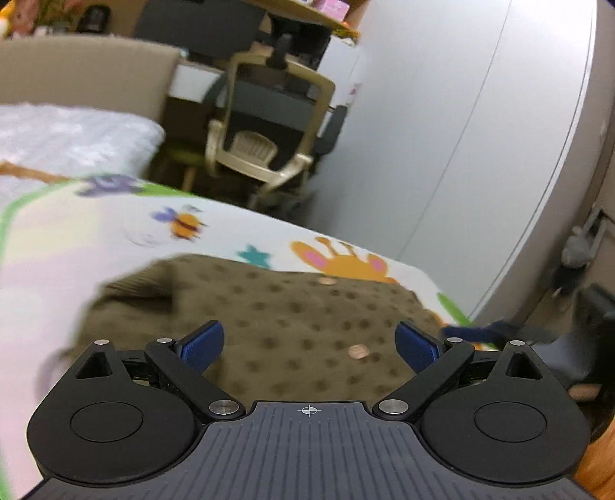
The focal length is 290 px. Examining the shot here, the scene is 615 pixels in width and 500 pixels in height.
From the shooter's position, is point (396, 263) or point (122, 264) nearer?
point (122, 264)

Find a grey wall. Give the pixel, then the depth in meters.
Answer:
(480,134), 0.789 meters

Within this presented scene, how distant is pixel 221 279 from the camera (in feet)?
0.746

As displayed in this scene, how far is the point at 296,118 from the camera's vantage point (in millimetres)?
1260

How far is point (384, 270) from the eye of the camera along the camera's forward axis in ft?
1.562

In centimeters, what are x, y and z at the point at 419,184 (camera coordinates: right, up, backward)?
(41.1, 27.1, -101.9)

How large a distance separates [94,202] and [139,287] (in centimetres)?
19.2

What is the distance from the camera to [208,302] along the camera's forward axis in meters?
0.196

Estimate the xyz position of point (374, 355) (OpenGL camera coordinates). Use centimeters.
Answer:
(5.6, -8.7, -23.9)

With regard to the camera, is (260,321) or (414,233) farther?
(414,233)

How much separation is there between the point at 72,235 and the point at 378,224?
111.2cm

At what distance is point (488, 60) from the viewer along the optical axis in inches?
28.30

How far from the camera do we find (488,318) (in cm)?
86.3

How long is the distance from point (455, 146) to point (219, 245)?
2.934ft

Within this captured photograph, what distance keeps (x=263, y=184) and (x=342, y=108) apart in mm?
449

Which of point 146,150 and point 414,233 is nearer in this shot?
point 146,150

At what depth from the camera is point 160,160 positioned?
4.539ft

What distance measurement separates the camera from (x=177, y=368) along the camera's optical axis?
0.077m
